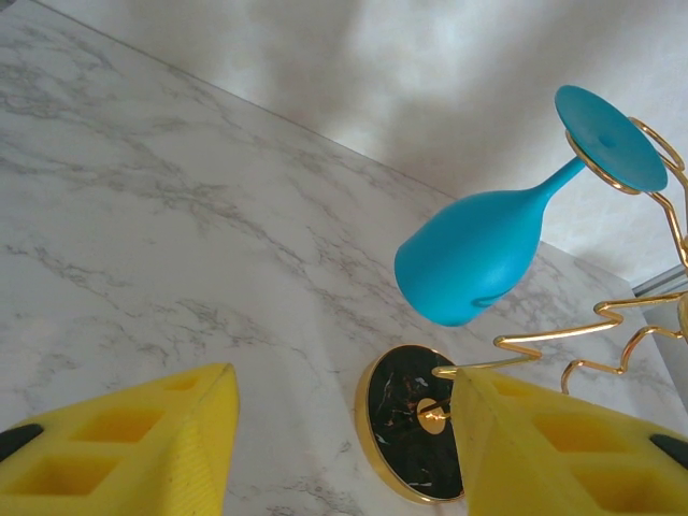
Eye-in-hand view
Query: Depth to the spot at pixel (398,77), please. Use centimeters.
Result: 55 cm
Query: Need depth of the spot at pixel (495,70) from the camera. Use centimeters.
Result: 53 cm
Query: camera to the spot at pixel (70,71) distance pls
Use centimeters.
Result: 47 cm
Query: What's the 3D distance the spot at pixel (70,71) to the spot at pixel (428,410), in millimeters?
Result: 538 mm
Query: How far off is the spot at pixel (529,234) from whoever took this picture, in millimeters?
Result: 268 mm
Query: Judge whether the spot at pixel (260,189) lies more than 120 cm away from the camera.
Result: no
